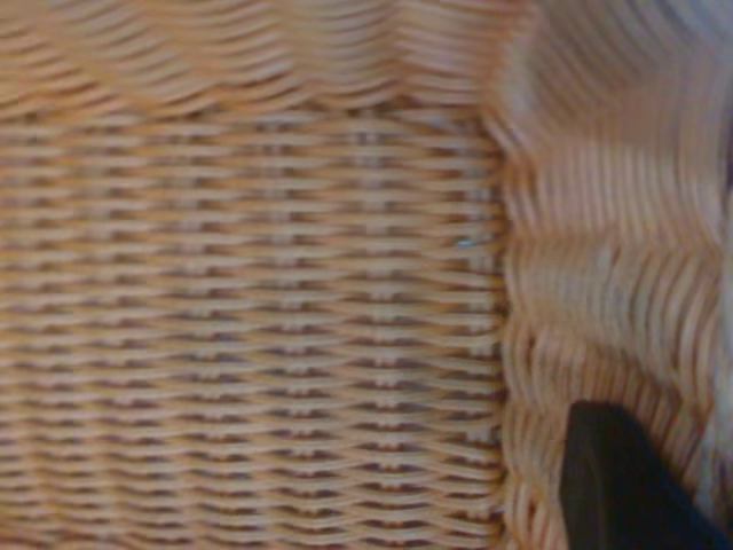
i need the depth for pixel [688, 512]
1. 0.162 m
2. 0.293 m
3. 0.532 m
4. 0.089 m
4. 0.089 m
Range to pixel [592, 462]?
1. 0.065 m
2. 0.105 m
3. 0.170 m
2. 0.105 m
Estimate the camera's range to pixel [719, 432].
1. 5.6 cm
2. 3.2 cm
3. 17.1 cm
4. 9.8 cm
4. 9.8 cm
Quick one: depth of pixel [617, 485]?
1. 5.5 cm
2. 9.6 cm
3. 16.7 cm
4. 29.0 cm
2. 9.6 cm
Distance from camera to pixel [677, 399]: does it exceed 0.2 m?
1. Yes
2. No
2. No
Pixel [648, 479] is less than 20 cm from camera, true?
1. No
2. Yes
2. Yes
